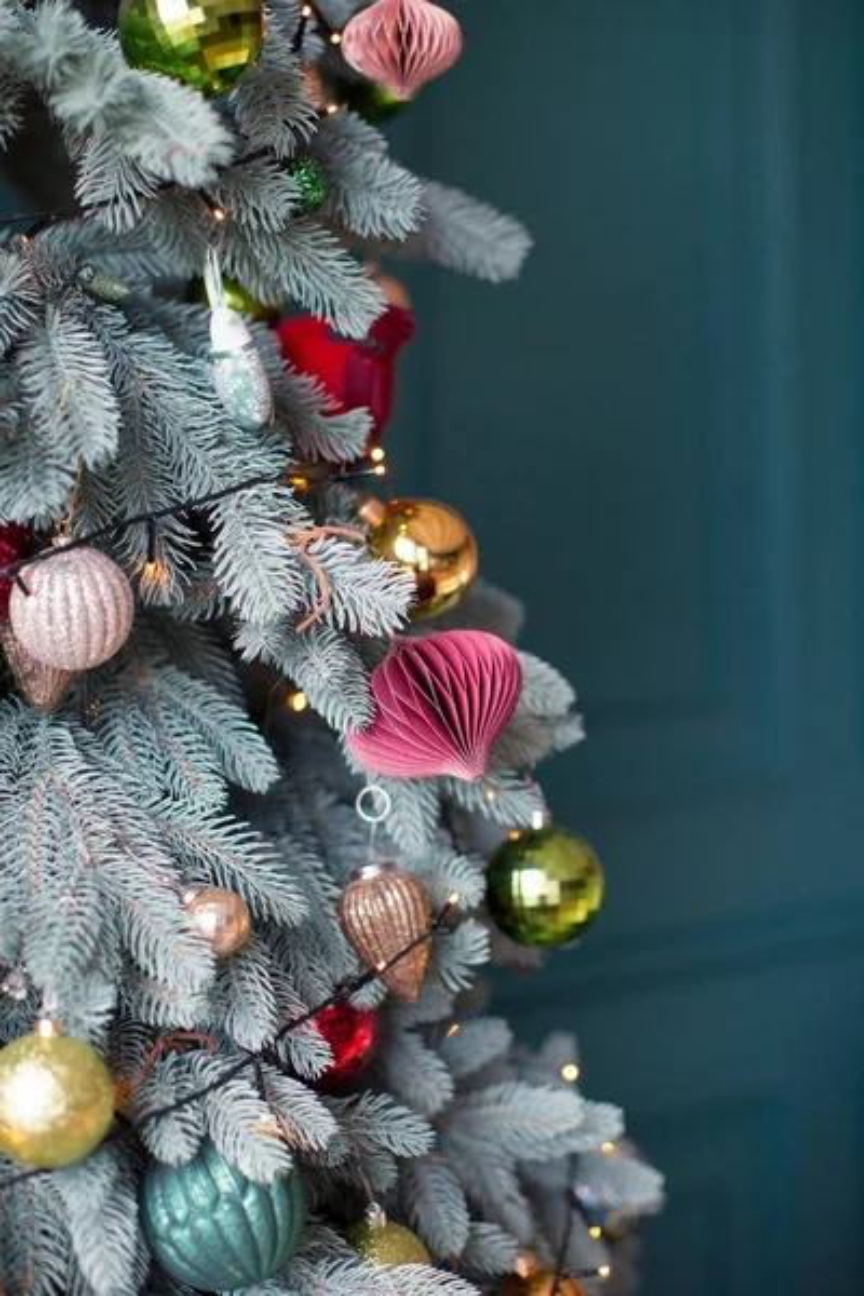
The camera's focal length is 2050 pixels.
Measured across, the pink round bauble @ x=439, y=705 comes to 0.10 meters.
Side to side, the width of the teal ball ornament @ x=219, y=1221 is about 0.08 meters.
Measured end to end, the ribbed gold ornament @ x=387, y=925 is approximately 0.08 meters.
